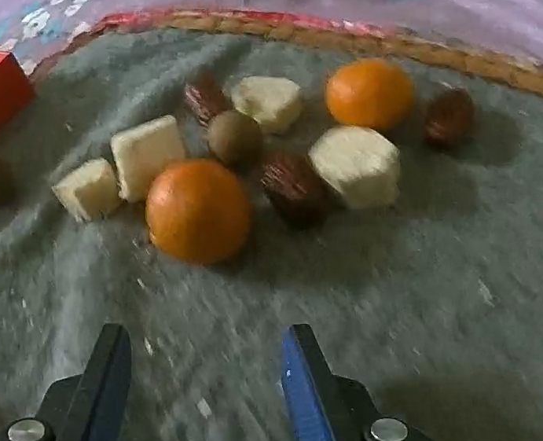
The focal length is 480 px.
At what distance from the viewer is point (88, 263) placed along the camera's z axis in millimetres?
172

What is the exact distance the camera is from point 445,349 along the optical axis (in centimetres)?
13.8

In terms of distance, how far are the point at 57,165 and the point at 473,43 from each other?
0.692ft

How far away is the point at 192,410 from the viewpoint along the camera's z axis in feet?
0.446

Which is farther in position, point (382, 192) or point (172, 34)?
point (172, 34)

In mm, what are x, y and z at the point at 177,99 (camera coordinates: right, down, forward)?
(-43, -57, 219)

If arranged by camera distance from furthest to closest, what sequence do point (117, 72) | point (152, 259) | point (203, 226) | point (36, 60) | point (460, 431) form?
point (36, 60) > point (117, 72) > point (152, 259) > point (203, 226) > point (460, 431)

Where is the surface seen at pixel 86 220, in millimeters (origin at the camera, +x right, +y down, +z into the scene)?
(-74, 0, 185)

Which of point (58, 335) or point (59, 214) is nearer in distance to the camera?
point (58, 335)

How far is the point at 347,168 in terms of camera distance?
0.163m

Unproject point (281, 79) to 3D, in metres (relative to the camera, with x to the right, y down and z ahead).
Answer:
(0.005, -0.060, 0.201)

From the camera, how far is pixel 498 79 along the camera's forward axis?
0.642ft

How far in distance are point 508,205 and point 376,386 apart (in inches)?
3.25

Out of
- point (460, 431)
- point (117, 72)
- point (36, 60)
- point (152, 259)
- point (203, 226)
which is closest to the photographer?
point (460, 431)

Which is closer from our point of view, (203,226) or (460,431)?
(460,431)

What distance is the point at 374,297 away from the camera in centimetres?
15.2

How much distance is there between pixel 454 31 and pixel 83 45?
0.715 ft

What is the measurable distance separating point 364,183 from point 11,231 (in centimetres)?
14.5

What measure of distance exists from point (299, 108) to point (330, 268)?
7.2 cm

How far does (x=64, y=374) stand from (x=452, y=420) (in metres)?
0.124

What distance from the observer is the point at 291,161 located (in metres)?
0.171

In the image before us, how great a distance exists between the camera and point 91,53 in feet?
0.854

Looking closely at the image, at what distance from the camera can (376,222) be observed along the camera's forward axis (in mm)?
168
